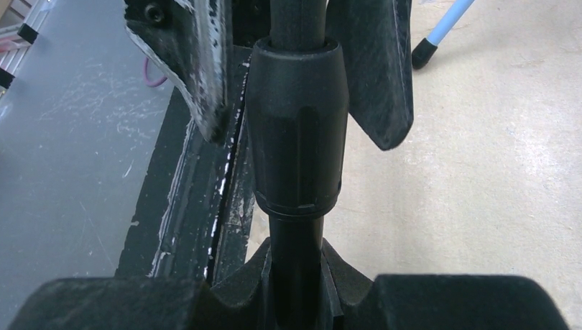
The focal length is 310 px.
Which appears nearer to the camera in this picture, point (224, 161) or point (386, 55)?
point (386, 55)

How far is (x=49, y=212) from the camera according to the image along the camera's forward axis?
42.0 centimetres

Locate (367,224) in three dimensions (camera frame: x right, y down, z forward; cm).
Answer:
(6.9, 5.3, 27.7)

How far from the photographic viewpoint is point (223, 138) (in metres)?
0.081

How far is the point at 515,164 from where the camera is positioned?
9.96 inches

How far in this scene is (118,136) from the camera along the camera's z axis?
0.433 m

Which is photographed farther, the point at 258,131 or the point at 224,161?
the point at 224,161

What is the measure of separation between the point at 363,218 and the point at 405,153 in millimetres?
74

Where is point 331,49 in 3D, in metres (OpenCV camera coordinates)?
(0.009, -0.024, 0.065)

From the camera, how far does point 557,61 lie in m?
0.275

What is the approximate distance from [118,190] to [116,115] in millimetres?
126

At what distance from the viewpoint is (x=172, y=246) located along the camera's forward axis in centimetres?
33.3

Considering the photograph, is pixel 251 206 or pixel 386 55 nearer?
pixel 386 55

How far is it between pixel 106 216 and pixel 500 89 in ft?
1.474

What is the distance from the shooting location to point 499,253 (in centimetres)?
23.2

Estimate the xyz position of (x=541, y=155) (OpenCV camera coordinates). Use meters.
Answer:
(0.208, -0.008, 0.249)

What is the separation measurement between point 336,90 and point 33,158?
0.579 meters

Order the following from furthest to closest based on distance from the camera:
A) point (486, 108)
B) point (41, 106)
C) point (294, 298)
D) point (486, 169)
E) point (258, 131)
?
1. point (41, 106)
2. point (486, 108)
3. point (486, 169)
4. point (294, 298)
5. point (258, 131)

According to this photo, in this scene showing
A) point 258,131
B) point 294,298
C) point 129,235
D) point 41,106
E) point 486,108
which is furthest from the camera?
point 41,106

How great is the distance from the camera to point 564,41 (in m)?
0.280

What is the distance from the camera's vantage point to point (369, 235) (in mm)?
272

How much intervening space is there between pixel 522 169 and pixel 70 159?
1.781 feet
